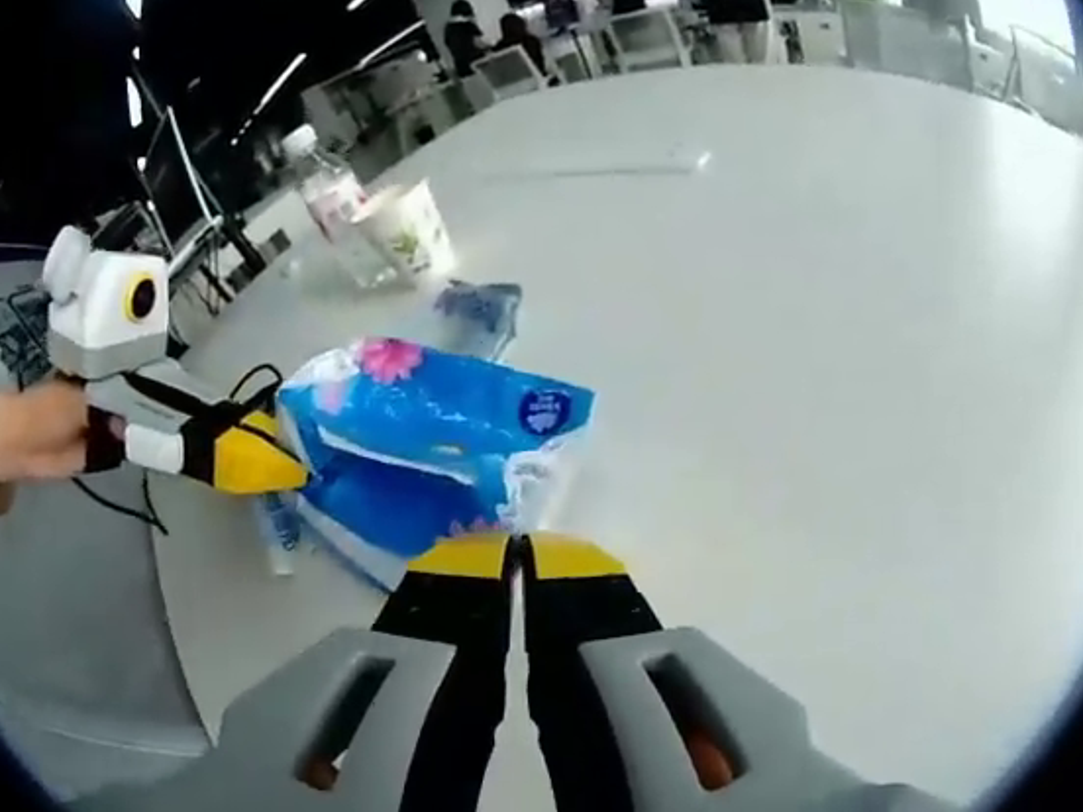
[request] What is the Euclidean distance between the paper cup at 401,222 and the blue tissue pack at 428,444?
1. 212 millimeters
2. 365 millimeters
[reply] 1. 212 millimeters
[request] What's the range from the camera to the blue tissue pack at 428,444?
1. 311 millimeters
2. 163 millimeters
[reply] 2. 163 millimeters
[request] Could you tell me the width of the paper cup at 401,222?
1. 111 millimeters
2. 61 millimeters
[reply] 2. 61 millimeters
[request] What's the camera depth reading for the paper cup at 401,222?
1. 475 millimeters
2. 719 millimeters
3. 207 millimeters
4. 313 millimeters
[reply] 4. 313 millimeters
